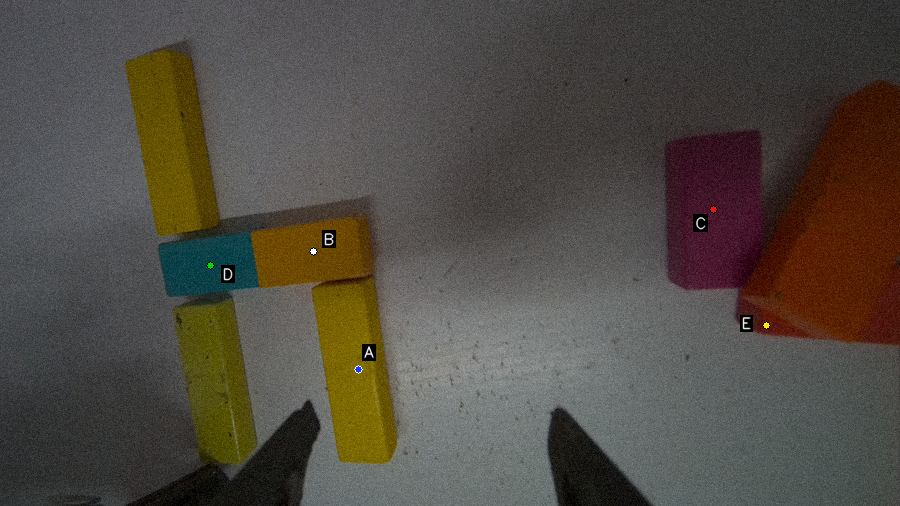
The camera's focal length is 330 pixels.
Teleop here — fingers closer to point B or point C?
Point B
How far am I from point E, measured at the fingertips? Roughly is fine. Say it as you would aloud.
One hundred forty-nine millimetres
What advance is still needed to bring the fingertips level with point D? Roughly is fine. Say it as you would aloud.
Ninety-two millimetres
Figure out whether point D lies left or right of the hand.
Left
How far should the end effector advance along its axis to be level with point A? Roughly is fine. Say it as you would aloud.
Sixty-two millimetres
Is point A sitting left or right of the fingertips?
Left
